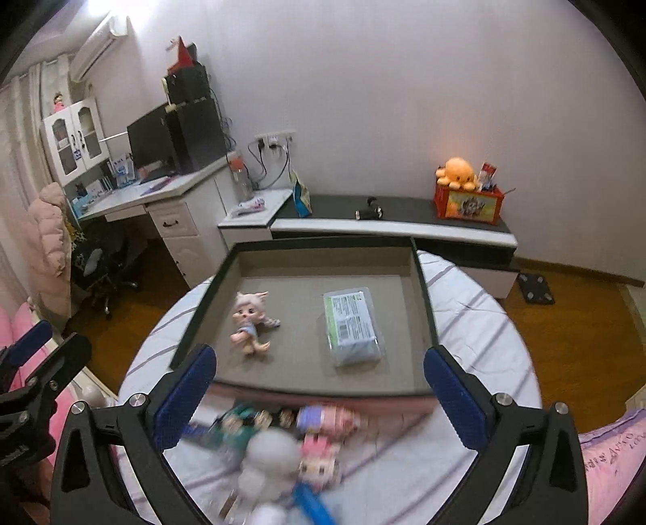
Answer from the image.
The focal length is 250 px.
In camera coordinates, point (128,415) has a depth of 5.1 centimetres.
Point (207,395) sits 23.6 centimetres from the camera.
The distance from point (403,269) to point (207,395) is 31.4 centimetres.
